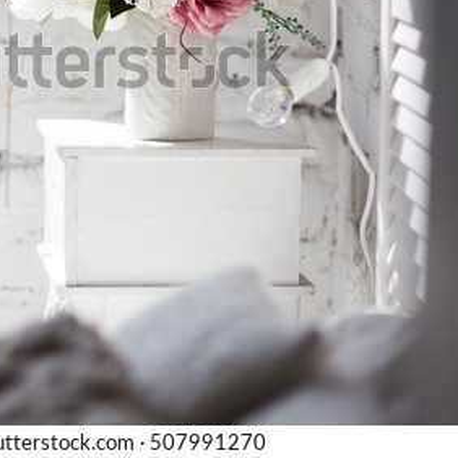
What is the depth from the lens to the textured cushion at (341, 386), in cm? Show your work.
Edge pixels: (241, 423), (421, 423)
Actual size parallel to the image plane ≈ 15.9 cm
Size in pixels = 421 − 241 = 180 px
Focal length ≈ 1910 px
Depth = focal length × actual size ÷ size in pixels = 1910 × 15.9 ÷ 180 = 168.7 cm
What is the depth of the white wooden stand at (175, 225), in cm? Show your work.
Edge pixels: (43, 225), (300, 225)
Actual size parallel to the image plane ≈ 35.5 cm
Size in pixels = 300 − 43 = 257 px
Depth = focal length × actual size ÷ size in pixels = 1910 × 35.5 ÷ 257 = 263.8 cm
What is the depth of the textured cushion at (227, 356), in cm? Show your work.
Edge pixels: (165, 422), (314, 326)
Actual size parallel to the image plane ≈ 15.9 cm
Size in pixels = √((314 − 165)² + (422 − 326)²) = 177 px
Depth = focal length × actual size ÷ size in pixels = 1910 × 15.9 ÷ 177 = 171.6 cm
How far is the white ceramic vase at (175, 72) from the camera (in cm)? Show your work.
Edge pixels: (168, 21), (169, 141)
Actual size parallel to the image plane ≈ 16.9 cm
Size in pixels = √((169 − 168)² + (141 − 21)²) = 120 px
Depth = focal length × actual size ÷ size in pixels = 1910 × 16.9 ÷ 120 = 269.0 cm
